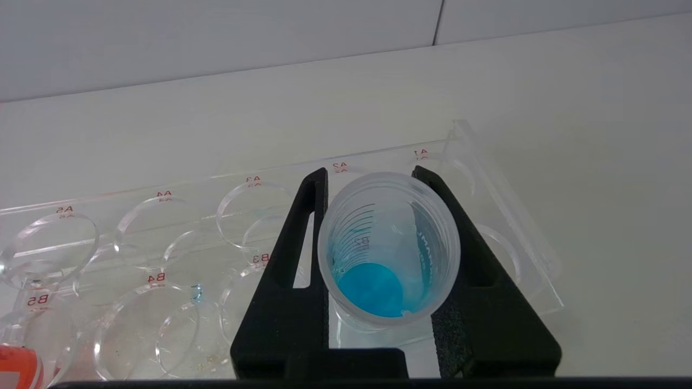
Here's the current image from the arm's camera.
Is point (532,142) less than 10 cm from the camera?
nope
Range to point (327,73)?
31.9 cm
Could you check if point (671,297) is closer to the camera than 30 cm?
yep
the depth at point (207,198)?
23.7 cm
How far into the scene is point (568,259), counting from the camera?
21.3 cm
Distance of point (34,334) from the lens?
18.5 cm
